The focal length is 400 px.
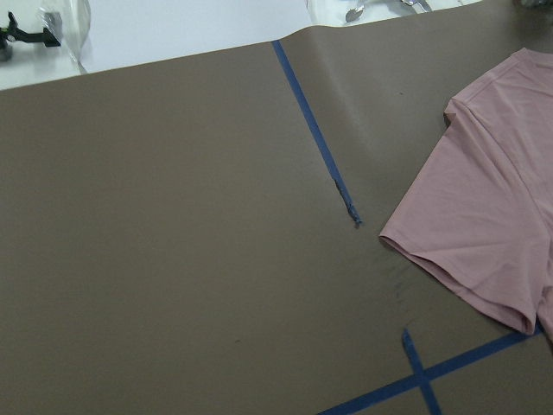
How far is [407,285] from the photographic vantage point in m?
0.384

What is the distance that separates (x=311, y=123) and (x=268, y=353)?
0.246 m

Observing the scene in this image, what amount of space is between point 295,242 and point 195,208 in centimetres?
10.3

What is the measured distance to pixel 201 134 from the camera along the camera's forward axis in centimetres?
42.8

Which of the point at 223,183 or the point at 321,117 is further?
the point at 321,117

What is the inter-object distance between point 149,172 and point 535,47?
20.68 inches

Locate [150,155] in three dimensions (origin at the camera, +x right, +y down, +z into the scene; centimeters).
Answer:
(-12.9, -5.6, 41.1)

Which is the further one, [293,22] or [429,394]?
[293,22]

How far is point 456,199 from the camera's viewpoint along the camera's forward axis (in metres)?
0.428

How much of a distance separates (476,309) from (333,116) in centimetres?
24.8

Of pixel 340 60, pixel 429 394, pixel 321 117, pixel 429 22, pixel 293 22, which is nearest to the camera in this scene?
pixel 429 394

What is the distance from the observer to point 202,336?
34.6 cm

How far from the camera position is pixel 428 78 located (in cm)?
49.4

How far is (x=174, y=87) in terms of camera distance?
0.448 metres

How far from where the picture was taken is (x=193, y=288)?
1.186 ft

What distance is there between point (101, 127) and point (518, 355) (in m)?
0.464

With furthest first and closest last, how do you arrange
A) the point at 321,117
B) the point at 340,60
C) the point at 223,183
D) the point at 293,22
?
the point at 293,22, the point at 340,60, the point at 321,117, the point at 223,183

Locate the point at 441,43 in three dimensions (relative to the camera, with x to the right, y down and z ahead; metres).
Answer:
(0.213, -0.215, 0.520)

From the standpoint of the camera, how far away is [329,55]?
1.606ft

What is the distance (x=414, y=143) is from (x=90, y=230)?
349 mm

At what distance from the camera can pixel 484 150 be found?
45.6 centimetres

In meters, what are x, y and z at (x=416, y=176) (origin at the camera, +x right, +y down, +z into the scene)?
(0.151, -0.036, 0.434)

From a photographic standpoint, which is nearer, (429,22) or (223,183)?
(223,183)
